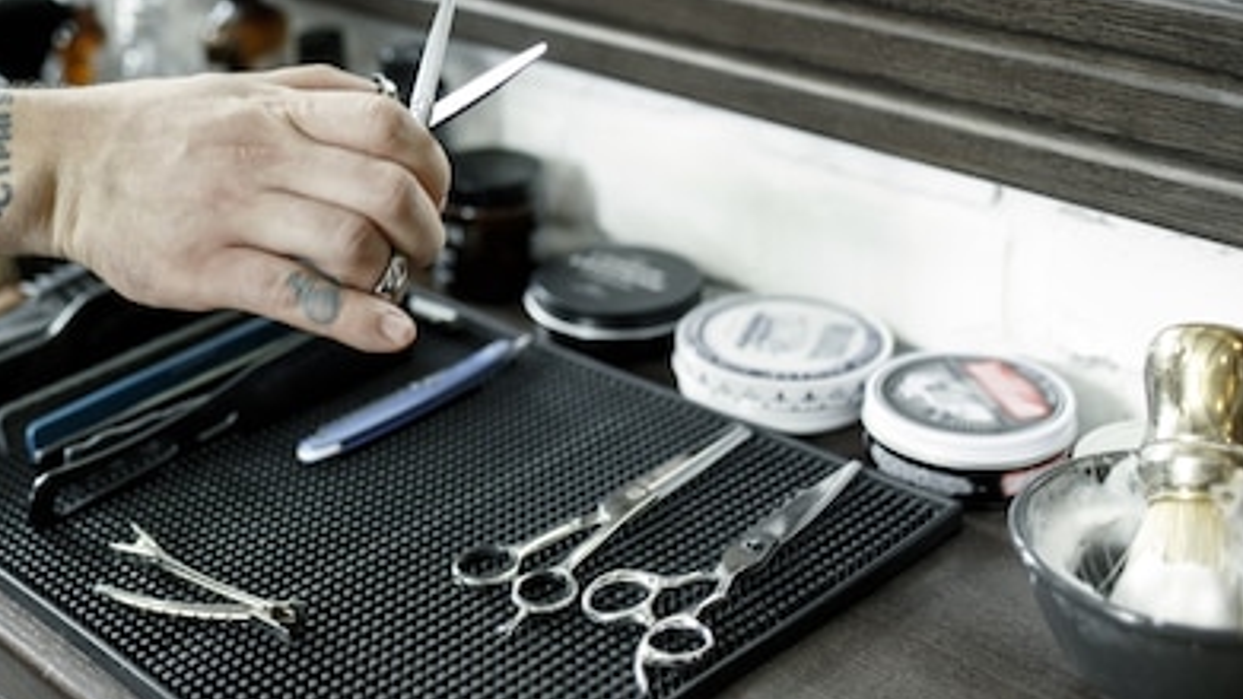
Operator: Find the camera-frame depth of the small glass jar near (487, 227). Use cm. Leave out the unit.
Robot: 131.7
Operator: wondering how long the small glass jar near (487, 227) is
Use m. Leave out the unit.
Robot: 0.074
